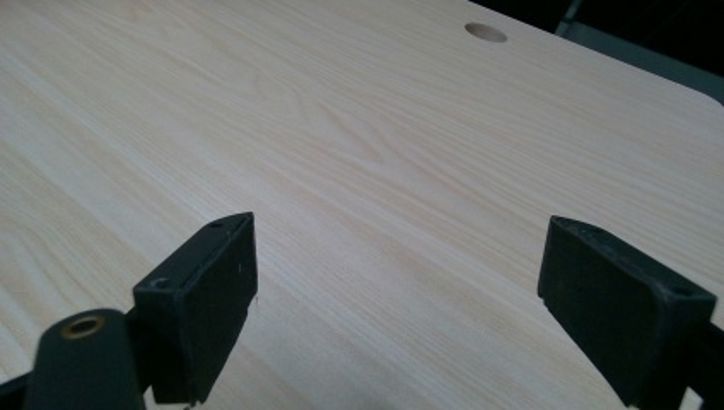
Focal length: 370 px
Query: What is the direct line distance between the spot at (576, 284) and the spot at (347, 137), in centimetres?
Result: I'd say 18.0 centimetres.
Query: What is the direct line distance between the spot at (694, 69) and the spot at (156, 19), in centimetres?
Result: I'd say 232.9 centimetres.
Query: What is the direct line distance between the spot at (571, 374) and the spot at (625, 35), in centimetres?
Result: I'd say 218.7 centimetres.
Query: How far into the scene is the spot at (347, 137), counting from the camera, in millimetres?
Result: Close to 243 millimetres.
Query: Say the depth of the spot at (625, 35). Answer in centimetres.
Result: It's 176.9 centimetres away.
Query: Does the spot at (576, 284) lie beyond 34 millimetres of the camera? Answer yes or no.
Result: Yes
